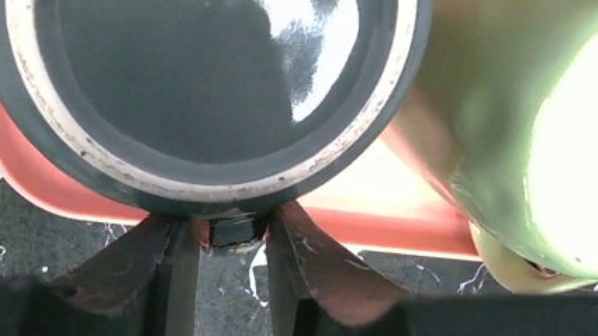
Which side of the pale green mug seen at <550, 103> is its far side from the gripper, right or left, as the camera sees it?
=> Right
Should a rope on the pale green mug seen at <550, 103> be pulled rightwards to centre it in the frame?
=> No
